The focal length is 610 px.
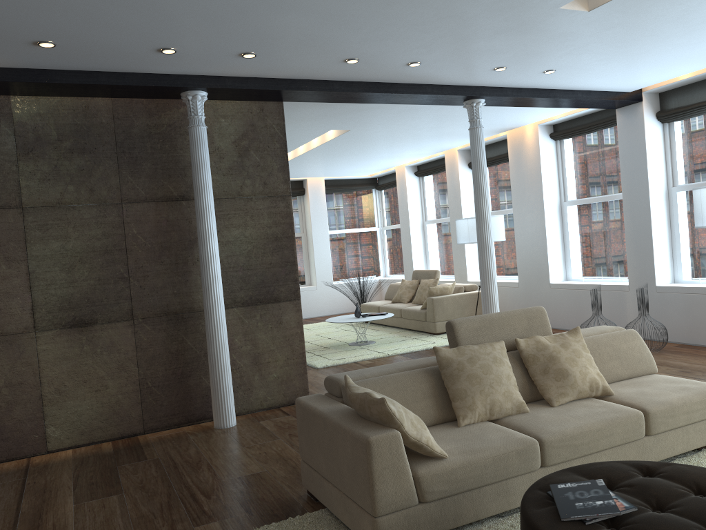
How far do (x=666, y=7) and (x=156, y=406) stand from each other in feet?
16.8

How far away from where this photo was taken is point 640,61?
19.2 ft

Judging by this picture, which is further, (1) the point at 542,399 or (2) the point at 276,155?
(2) the point at 276,155

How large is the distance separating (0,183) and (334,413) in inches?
136

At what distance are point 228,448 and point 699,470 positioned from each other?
10.7 ft

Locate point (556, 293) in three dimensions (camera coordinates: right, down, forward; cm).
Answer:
(296, 42, 891)

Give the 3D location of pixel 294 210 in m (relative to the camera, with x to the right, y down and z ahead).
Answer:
(-1.30, -1.21, 13.45)

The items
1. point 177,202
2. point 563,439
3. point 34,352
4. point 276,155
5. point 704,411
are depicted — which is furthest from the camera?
point 276,155

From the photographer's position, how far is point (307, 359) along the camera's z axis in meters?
8.12

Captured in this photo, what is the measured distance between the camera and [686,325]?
707 centimetres

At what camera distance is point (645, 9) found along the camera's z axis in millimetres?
4441

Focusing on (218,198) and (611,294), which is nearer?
(218,198)

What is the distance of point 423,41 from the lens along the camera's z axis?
186 inches

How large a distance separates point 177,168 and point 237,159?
553 millimetres

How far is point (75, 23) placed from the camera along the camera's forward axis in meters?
3.81

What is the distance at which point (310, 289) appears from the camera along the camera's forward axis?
13200mm

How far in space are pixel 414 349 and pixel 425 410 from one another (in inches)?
184

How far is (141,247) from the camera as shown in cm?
530

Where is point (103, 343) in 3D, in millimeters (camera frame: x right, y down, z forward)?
(-2109, 660, 5160)

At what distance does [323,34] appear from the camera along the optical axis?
439cm

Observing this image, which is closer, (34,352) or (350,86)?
(34,352)

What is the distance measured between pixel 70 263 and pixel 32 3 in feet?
7.30

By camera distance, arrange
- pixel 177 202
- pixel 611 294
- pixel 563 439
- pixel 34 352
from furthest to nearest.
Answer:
1. pixel 611 294
2. pixel 177 202
3. pixel 34 352
4. pixel 563 439
